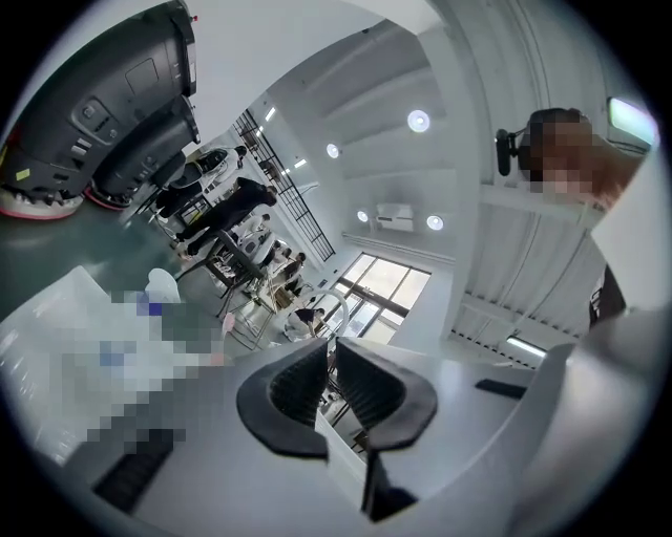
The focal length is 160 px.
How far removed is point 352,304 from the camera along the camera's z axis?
5.909 metres

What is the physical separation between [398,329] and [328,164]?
703.3 cm

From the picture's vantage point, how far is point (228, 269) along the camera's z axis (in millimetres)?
1681

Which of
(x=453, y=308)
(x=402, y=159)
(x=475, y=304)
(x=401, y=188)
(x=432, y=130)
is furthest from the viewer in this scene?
(x=401, y=188)

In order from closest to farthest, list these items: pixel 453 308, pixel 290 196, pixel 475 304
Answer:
pixel 475 304 → pixel 453 308 → pixel 290 196

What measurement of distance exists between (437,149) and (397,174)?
164.5cm

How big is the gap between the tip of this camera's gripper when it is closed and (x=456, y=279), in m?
2.534

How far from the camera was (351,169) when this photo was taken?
6.125 metres

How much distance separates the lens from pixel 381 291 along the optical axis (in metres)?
5.641

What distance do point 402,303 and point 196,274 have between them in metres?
5.291

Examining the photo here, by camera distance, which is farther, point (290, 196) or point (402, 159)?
point (290, 196)

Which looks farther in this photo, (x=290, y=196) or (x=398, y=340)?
(x=290, y=196)

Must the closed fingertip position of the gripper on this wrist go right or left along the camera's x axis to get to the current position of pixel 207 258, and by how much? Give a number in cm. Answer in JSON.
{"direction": "left", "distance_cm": 121.0}

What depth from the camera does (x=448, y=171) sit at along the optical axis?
3605 mm

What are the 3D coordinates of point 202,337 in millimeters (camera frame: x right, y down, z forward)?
(-972, 558, 911)

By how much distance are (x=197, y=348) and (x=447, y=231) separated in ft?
21.866

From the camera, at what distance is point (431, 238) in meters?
5.371

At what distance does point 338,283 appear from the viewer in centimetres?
688.2

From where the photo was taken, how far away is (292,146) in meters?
5.967

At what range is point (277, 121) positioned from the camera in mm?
5256

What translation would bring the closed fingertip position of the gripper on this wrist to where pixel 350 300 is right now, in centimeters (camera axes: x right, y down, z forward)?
(65.9, 145.1, 599.1)

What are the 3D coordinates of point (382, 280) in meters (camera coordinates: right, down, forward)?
(1.926, 0.709, 5.976)

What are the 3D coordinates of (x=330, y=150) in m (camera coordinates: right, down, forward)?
(-0.100, -3.836, 4.755)

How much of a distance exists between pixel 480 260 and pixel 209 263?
3.194 m

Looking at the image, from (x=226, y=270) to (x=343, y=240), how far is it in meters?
7.029

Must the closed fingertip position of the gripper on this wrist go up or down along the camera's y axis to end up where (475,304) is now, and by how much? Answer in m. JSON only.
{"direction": "down", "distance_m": 0.636}

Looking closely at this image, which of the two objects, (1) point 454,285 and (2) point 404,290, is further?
(2) point 404,290
